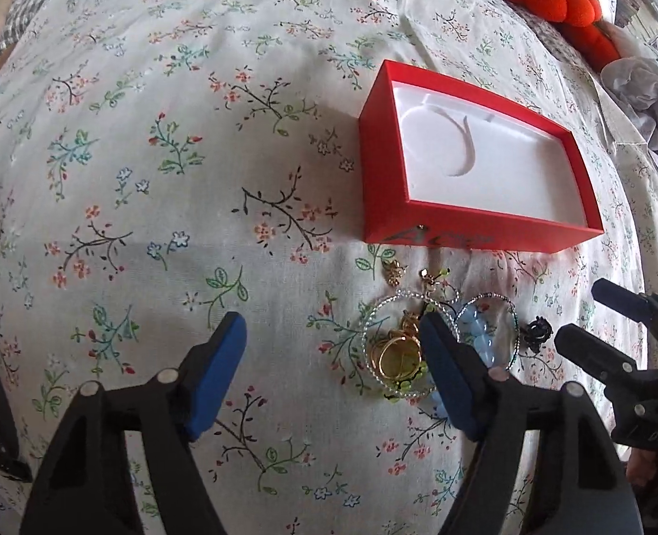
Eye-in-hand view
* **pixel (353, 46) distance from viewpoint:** 20 cm
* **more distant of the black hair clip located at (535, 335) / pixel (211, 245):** the black hair clip located at (535, 335)
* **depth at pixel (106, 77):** 14 cm
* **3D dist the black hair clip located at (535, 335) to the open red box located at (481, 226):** 10 cm
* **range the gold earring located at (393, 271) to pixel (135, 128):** 18 cm
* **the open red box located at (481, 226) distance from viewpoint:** 14 cm
